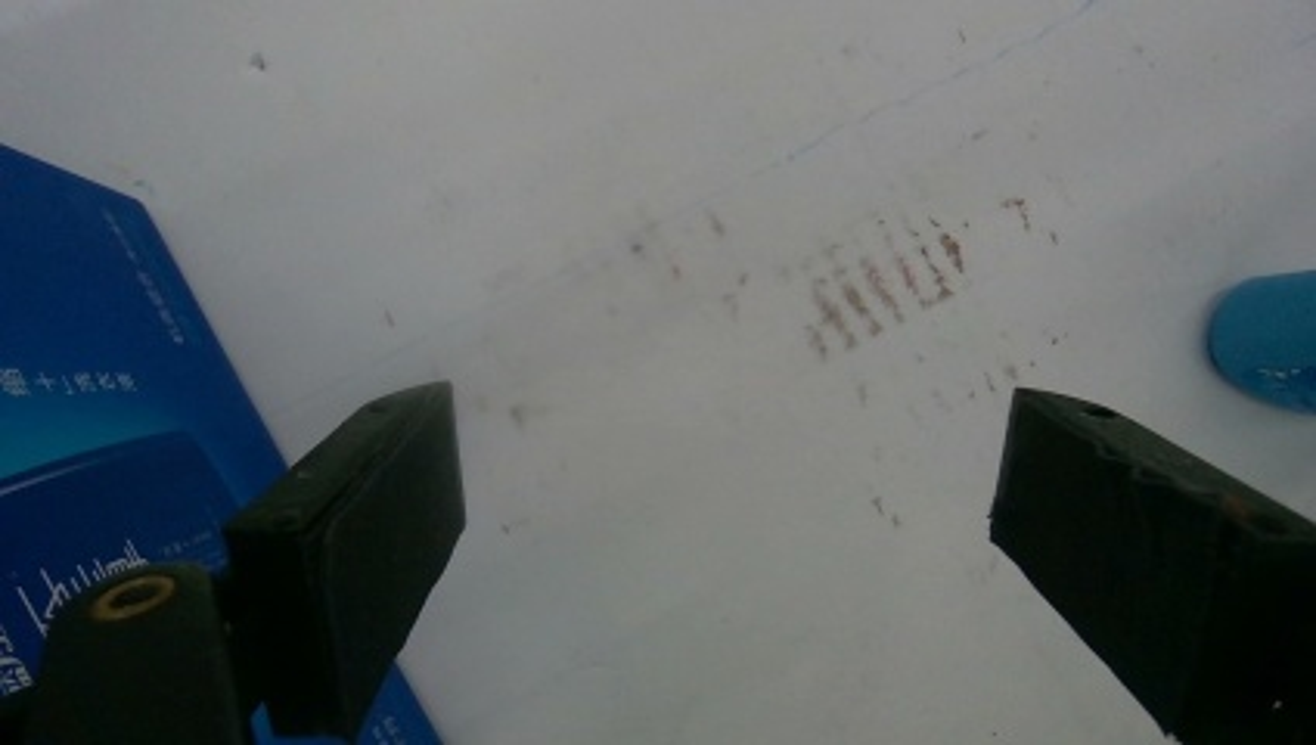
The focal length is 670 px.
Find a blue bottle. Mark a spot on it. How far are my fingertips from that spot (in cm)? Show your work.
Where the fingertips would meet: at (719, 412), depth ≈ 11.2 cm
Blue bottle: at (1264, 318), depth ≈ 25.3 cm
Forward = object depth - fingertip depth = 25.3 - 11.2 = 14.1 cm
Right of the fingertips ≈ 22.1 cm
Down from the fingertips ≈ -2.7 cm
Distance = √(forward² + right² + down²) = √(14.1² + 22.1² + (-2.7)²) = 26.4 cm
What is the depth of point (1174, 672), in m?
0.066
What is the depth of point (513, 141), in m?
0.248
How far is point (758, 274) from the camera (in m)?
0.258
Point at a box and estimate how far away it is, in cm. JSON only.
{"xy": [138, 454], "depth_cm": 16.9}
